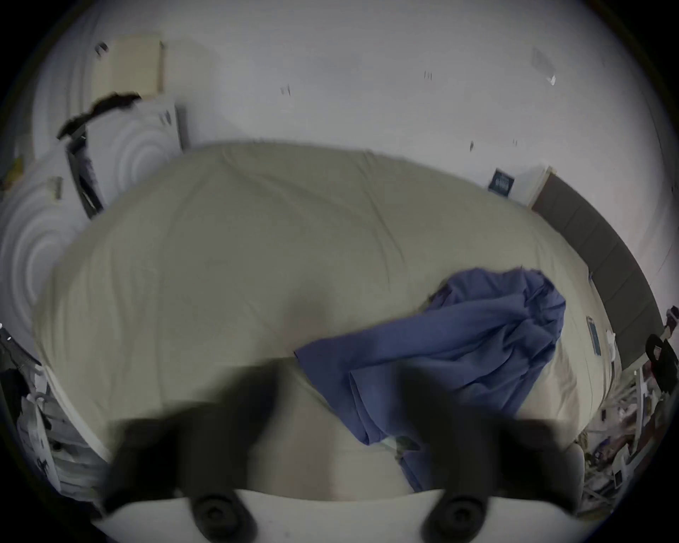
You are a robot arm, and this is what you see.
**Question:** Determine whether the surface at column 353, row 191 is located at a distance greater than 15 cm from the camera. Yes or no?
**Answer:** yes

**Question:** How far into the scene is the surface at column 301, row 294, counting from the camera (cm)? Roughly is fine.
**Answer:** 21 cm

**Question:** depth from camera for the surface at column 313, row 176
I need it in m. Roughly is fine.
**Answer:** 0.35 m

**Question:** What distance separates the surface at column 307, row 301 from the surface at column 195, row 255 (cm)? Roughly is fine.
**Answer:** 15 cm

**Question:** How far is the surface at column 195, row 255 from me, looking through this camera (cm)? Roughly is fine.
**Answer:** 21 cm

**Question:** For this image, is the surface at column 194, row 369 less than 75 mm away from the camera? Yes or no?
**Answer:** no

